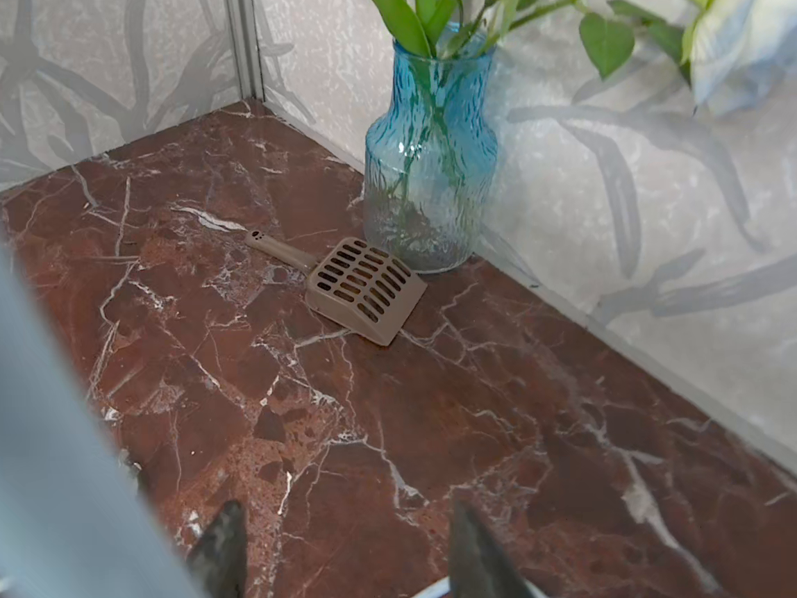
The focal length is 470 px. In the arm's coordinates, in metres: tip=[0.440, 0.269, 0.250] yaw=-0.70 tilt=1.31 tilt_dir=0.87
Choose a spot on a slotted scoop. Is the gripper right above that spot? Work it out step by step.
Slotted scoop: at (366, 289)
Where the gripper would land: below the image
Error right in the image ≈ 0.018 m
Error up in the image ≈ 0.265 m
Image right, in the arm's axes = (cos(yaw), sin(yaw)) = (cos(-0.70), sin(-0.70)) = (0.765, -0.644)
Image up, in the arm's axes = (-sin(yaw), cos(yaw)) = (0.644, 0.765)
Move = error right × image right + error up × image up = 0.018 × (0.765, -0.644) + 0.265 × (0.644, 0.765) = (0.184, 0.191) m
Target = tip + move = (0.440, 0.269) + (0.184, 0.191) = (0.624, 0.460) m
Distance to move = √(0.184² + 0.191²) = 0.265 m
Lined up (within 0.02 m)? 0.265 ≥ 0.02, so no
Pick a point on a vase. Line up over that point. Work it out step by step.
Vase: at (430, 144)
Where the gripper would land: below the image
Error right in the image ≈ 0.073 m
Error up in the image ≈ 0.327 m
Image right, in the arm's axes = (cos(yaw), sin(yaw)) = (cos(-0.70), sin(-0.70)) = (0.765, -0.644)
Image up, in the arm's axes = (-sin(yaw), cos(yaw)) = (0.644, 0.765)
Move = error right × image right + error up × image up = 0.073 × (0.765, -0.644) + 0.327 × (0.644, 0.765) = (0.266, 0.203) m
Target = tip + move = (0.440, 0.269) + (0.266, 0.203) = (0.706, 0.472) m
Distance to move = √(0.266² + 0.203²) = 0.335 m
Lined up before moving (within 0.02 m)? 0.335 ≥ 0.02, so no
